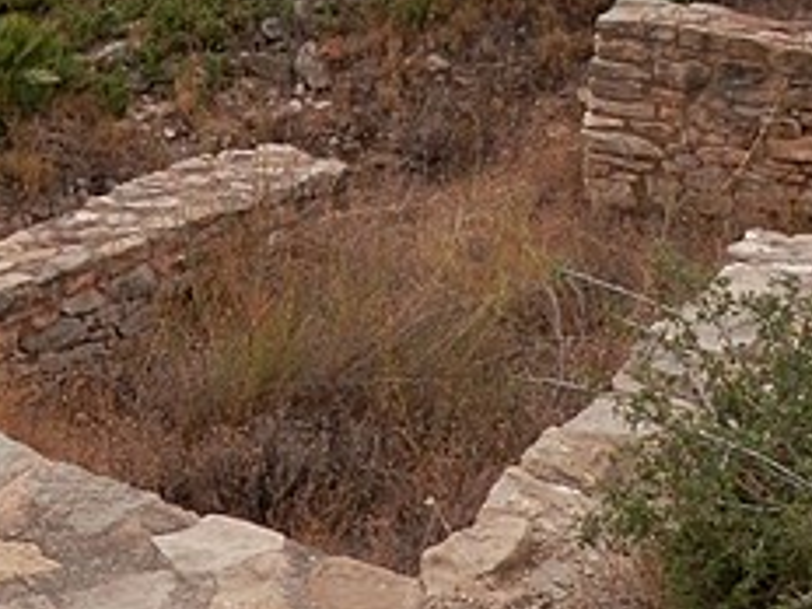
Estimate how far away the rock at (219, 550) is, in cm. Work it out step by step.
Endpoints: (168, 565), (282, 535)
Real size ≈ 28.3 cm
Size in the image = sqrt((282 - 168)^2 + (565 - 535)^2) = 118 px
Focal length ≈ 1400 px
Distance from the camera = focal length * real size / size in the image = 1400 * 28.3 / 118 = 335.8 cm
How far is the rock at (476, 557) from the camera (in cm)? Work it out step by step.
Endpoints: (424, 591), (527, 522)
Real size ≈ 27.1 cm
Size in the image = sqrt((527 - 424)^2 + (591 - 522)^2) = 124 px
Distance from the camera = focal length * real size / size in the image = 1400 * 27.1 / 124 = 306.0 cm
